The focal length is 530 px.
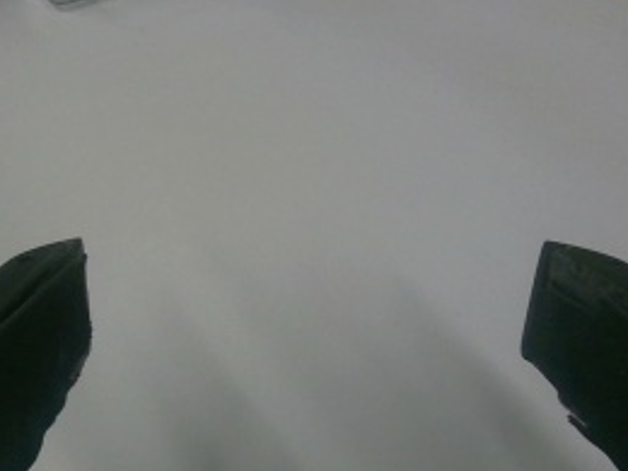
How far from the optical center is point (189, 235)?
20.6cm

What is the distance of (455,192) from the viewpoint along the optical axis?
23.5 cm

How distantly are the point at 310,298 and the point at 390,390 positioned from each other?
42 mm

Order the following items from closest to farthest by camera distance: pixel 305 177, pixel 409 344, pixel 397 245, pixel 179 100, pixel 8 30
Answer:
1. pixel 409 344
2. pixel 397 245
3. pixel 305 177
4. pixel 179 100
5. pixel 8 30

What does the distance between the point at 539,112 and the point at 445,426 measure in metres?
0.181

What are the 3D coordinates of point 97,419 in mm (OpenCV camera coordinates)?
(-67, 57, 155)

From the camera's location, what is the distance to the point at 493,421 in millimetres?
167

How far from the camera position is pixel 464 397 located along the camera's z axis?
0.172 metres

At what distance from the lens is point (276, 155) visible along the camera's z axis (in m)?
0.242

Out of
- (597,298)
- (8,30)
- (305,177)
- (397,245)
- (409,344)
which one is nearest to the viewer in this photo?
(597,298)

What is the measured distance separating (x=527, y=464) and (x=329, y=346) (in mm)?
67

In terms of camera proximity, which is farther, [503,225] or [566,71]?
[566,71]

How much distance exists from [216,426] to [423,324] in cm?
7.9

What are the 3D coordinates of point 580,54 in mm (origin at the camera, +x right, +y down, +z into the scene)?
(152, -104, 320)

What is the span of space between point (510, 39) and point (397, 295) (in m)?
0.208

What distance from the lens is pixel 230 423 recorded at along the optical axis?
0.519 ft

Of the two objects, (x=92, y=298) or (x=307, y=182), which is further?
(x=307, y=182)

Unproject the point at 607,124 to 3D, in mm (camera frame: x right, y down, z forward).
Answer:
(143, -55, 275)

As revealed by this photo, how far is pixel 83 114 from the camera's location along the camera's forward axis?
0.828 ft

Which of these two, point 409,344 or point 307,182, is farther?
point 307,182

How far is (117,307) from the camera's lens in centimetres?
18.1

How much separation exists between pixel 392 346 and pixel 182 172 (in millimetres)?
118

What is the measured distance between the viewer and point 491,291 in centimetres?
20.1
